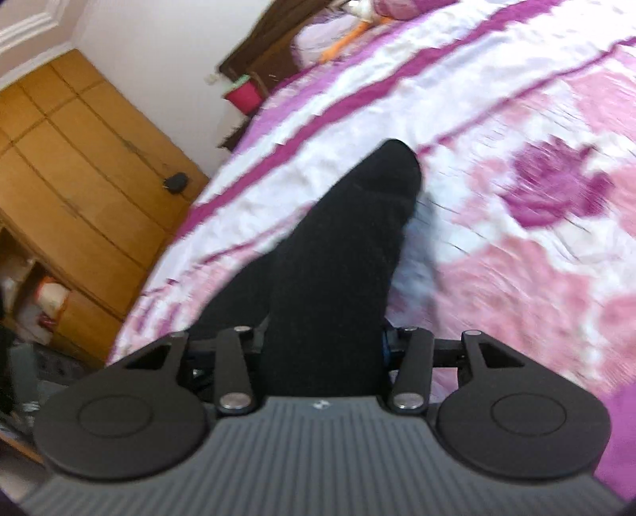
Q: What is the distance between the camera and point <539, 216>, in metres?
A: Close to 0.160 metres.
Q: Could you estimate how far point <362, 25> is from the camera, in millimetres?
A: Roughly 1175 millimetres from the viewpoint.
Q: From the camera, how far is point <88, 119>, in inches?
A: Estimated at 68.9 inches.
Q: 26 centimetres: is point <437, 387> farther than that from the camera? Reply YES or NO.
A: NO
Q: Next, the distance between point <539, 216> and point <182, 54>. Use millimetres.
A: I get 2611 millimetres.
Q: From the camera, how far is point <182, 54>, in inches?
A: The camera is 72.5 inches from point <182, 54>.
